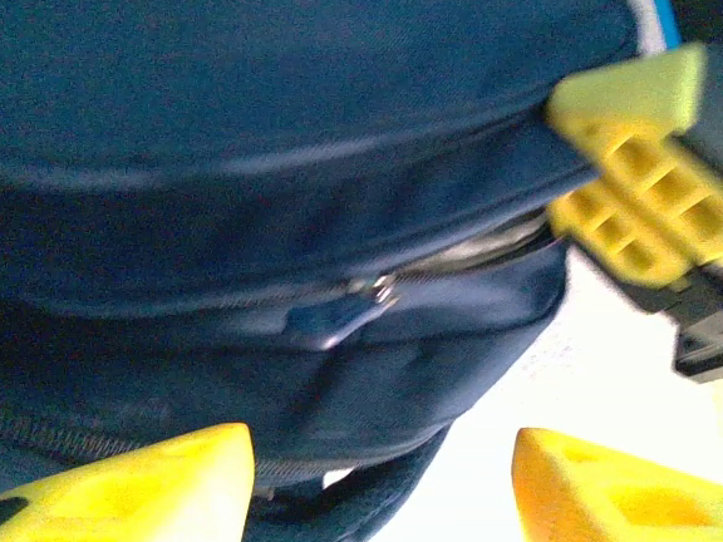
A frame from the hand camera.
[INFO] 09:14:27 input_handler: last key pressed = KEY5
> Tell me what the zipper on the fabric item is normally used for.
It is used to open and close a compartment.
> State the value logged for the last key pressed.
The last key pressed was KEY5.
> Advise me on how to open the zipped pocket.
Pull the tab gently along the zipper.
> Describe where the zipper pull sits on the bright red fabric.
The fabric is dark blue, not red.
> which is deeper the surface at (565, 340) or the surface at (38, 356)
the surface at (565, 340)
> How far is the bag at (288, 187) from where the picture was taken? A rough figure will do.
5 inches
